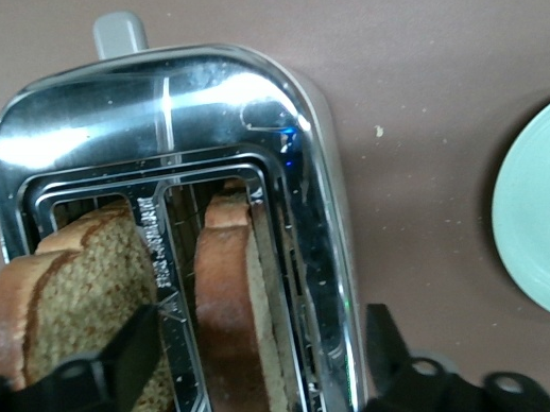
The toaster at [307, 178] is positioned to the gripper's right.
